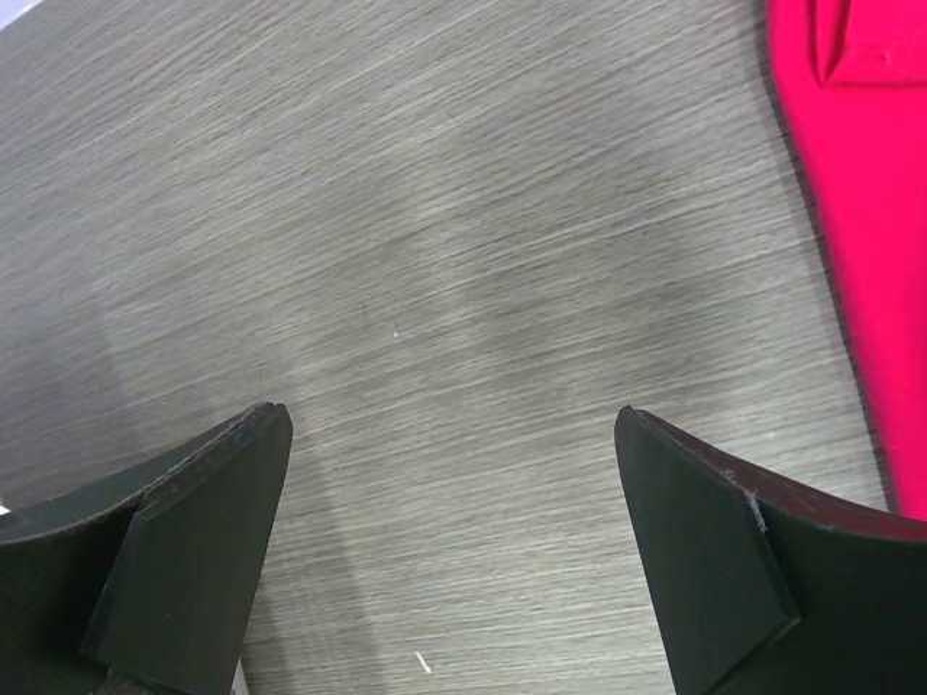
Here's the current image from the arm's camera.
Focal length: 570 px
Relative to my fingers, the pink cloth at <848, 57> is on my right.
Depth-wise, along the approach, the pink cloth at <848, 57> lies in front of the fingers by 3.7 in.
